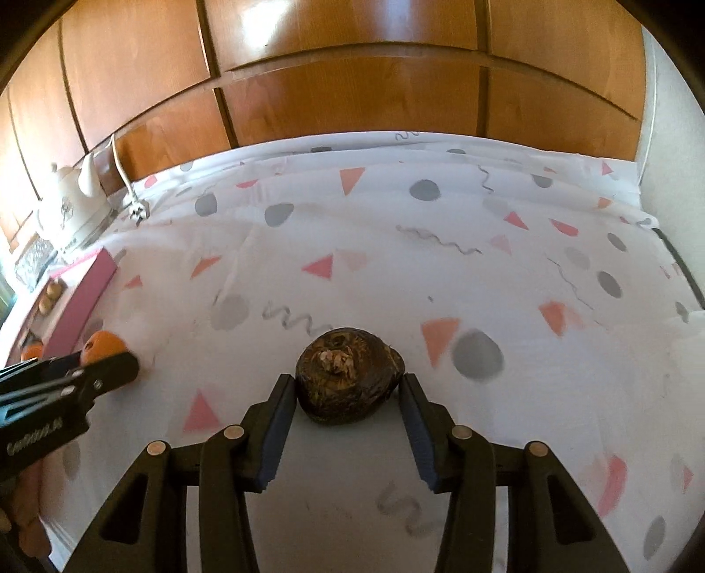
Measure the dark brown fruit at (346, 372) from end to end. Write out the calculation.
Actual size: about 4.5 cm
Opposite edges: (310, 418), (376, 336)
Size in the image = sqrt((376 - 310)^2 + (418 - 336)^2) = 105 px
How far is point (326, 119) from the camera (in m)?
0.323
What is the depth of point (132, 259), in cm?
22.7
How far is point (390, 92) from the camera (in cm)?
28.5
